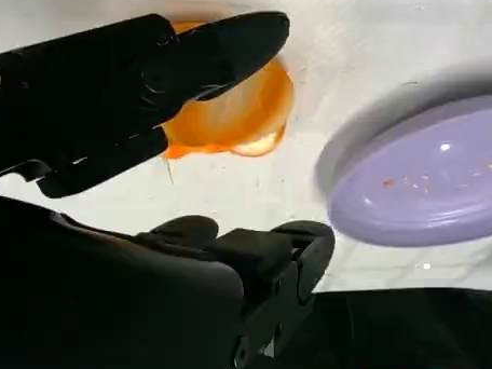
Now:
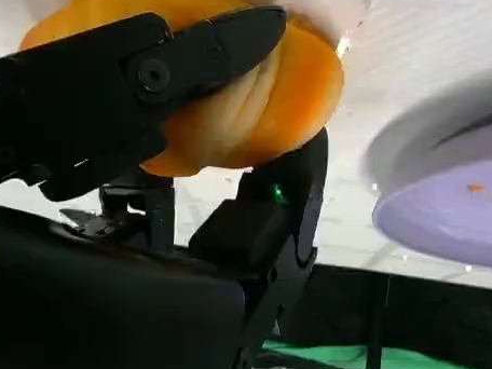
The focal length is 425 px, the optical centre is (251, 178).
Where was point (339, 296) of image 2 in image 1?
[310, 337]
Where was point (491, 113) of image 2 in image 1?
[381, 128]
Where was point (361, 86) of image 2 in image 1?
[306, 122]
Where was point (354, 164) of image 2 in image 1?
[308, 181]
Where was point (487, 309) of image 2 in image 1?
[437, 322]
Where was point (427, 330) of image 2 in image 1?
[392, 353]
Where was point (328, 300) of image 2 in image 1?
[301, 343]
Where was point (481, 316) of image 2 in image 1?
[434, 330]
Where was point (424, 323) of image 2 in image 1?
[388, 346]
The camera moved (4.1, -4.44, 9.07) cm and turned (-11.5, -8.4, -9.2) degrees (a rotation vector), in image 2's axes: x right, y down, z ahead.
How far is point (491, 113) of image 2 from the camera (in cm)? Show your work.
In image 1: (381, 128)
Lens distortion: small
Without the rotation = (381, 128) rotated by (11.5, 8.4, 9.2) degrees = (474, 62)
Parallax in y = 62 − 113 = -51 px
Pixels from centre = 62 − 178 = -116 px
Depth = (focal length × move down − pixels from centre × move ahead) ÷ parallax = (425 × (-4.44) − (-116) × 9.07) ÷ (-51) = (-1887 − (-1052.12)) ÷ (-51) = -834.88 ÷ (-51) = 16.4 cm
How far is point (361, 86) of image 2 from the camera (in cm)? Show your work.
In image 1: (306, 122)
Lens distortion: small
Without the rotation = (306, 122) rotated by (11.5, 8.4, 9.2) degrees = (391, 44)
Parallax in y = 44 − 86 = -42 px
Pixels from centre = 44 − 178 = -134 px
Depth = (focal length × move down − pixels from centre × move ahead) ÷ parallax = (425 × (-4.44) − (-134) × 9.07) ÷ (-42) = (-1887 − (-1215.38)) ÷ (-42) = -671.62 ÷ (-42) = 16.0 cm
